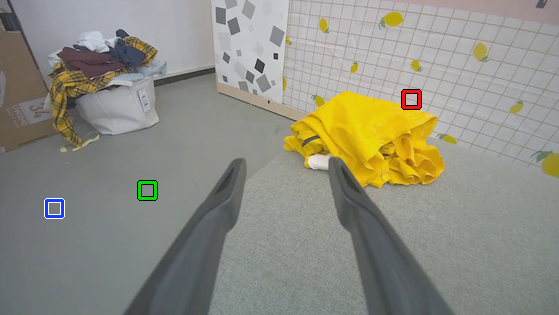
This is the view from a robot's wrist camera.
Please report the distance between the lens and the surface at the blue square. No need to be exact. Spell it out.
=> Seventy-two centimetres.
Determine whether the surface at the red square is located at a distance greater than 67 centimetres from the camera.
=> Yes.
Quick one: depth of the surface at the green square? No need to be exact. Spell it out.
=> Eighty-two centimetres.
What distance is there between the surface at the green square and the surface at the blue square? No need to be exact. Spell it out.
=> Thirty-one centimetres.
